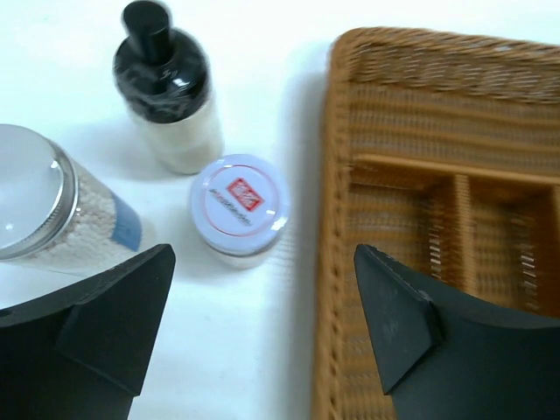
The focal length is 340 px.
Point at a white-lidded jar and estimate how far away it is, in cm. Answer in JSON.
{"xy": [240, 206], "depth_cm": 20.5}
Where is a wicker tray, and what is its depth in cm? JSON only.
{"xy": [442, 146], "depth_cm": 32.5}
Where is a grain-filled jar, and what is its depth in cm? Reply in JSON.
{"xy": [65, 223], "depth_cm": 15.1}
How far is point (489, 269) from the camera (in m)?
0.30
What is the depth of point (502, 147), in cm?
33.1
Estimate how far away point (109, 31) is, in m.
0.34
